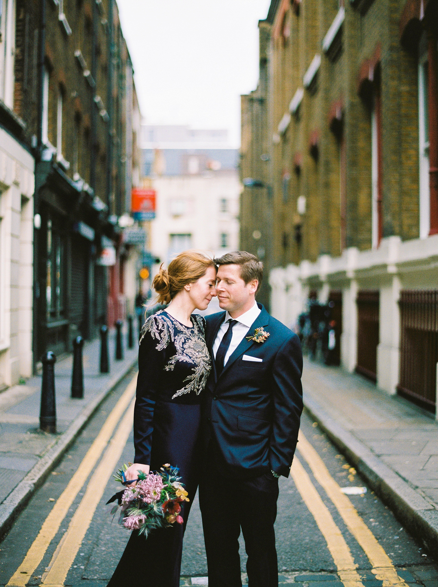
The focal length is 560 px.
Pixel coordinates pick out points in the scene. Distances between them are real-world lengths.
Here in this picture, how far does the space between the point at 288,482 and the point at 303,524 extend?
0.97 metres

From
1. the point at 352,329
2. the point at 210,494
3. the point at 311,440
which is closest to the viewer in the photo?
the point at 210,494

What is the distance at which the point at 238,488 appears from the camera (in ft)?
8.89

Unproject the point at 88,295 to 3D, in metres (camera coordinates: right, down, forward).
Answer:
(-4.21, 0.08, 18.12)

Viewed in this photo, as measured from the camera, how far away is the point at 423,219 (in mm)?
8922

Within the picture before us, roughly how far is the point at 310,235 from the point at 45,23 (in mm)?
9189

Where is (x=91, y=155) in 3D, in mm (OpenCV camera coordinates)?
(-4183, -4543, 18516)

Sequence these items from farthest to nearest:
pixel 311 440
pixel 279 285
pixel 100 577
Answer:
pixel 279 285 > pixel 311 440 > pixel 100 577

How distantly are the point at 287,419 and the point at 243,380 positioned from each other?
28cm

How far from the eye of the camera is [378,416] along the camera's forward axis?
7328 mm

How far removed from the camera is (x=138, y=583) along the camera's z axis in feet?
8.86

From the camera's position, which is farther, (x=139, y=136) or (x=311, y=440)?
(x=139, y=136)

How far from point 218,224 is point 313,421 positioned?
4953 centimetres

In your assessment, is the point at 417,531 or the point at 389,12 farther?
the point at 389,12

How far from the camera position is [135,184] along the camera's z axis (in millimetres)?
37156

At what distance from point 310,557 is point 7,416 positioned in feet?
15.2

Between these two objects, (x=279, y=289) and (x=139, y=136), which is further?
(x=139, y=136)

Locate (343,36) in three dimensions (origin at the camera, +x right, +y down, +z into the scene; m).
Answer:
(2.72, -5.62, 12.33)

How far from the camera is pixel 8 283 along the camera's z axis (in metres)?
9.18

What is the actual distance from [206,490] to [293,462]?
329 cm

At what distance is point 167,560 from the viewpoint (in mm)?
2717

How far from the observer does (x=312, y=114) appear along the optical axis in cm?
1688

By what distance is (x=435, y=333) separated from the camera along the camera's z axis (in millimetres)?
7391
